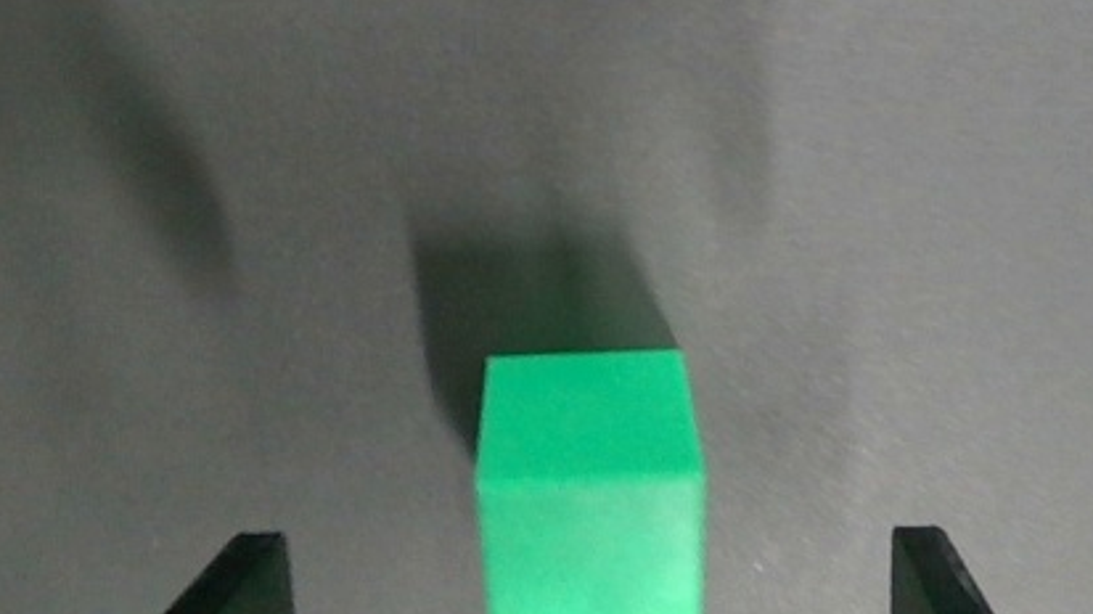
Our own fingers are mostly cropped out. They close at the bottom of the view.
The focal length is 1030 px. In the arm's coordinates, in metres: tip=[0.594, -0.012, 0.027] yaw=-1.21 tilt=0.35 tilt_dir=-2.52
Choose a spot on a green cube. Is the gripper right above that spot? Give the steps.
Green cube: at (591, 496)
Going straight down, the gripper lands at: (594, 597)
Error right in the image: about 0.000 m
Error up in the image: about 0.022 m
Image right, in the arm's axes = (cos(yaw), sin(yaw)) = (cos(-1.21), sin(-1.21)) = (0.353, -0.936)
Image up, in the arm's axes = (-sin(yaw), cos(yaw)) = (0.936, 0.353)
Move = error right * image right + error up * image up = 0.000 * (0.353, -0.936) + 0.022 * (0.936, 0.353) = (0.021, 0.008) m
Target = tip + move = (0.594, -0.012) + (0.021, 0.008) = (0.615, -0.004) m
Distance to move = sqrt(0.021^2 + 0.008^2) = 0.022 m
Lined up (within 0.02 m)? 0.022 >= 0.02, so no
